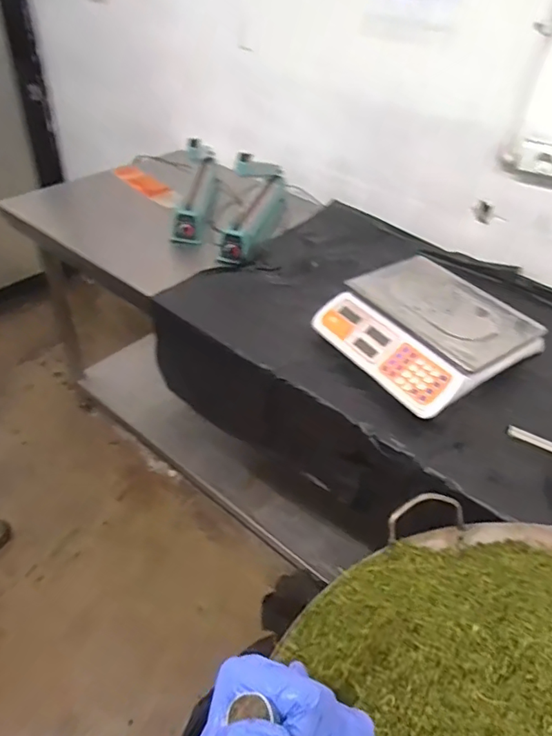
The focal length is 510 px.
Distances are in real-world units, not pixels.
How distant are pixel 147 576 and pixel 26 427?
82.4cm

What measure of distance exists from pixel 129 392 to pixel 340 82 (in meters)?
1.216

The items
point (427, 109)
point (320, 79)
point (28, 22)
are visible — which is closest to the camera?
point (427, 109)

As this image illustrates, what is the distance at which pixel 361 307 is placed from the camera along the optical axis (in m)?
1.027

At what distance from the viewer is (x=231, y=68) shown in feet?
5.384

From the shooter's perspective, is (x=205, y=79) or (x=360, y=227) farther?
(x=205, y=79)

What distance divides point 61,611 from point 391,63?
171.6 cm

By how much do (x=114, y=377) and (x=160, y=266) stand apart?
44.8 centimetres

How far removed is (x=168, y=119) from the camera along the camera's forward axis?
191.4 cm

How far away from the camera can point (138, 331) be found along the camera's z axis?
2.610m

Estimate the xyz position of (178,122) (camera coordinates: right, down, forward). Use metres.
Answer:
(-0.356, -0.900, 1.858)

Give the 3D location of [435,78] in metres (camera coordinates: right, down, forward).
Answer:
(0.392, -0.711, 1.242)

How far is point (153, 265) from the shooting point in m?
1.836

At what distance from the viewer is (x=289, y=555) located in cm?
152.2

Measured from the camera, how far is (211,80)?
1.723 meters

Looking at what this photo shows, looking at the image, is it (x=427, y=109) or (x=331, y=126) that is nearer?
(x=427, y=109)

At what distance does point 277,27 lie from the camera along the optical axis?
1.459 metres

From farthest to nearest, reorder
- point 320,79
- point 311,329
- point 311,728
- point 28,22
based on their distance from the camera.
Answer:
point 28,22, point 320,79, point 311,329, point 311,728

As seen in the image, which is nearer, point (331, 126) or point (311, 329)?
point (311, 329)

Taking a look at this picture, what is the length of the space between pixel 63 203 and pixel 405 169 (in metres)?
1.111

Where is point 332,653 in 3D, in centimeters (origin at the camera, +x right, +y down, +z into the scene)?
(6.3, 31.8, 56.2)

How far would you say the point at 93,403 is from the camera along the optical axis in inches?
80.12

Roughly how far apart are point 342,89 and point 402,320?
813mm
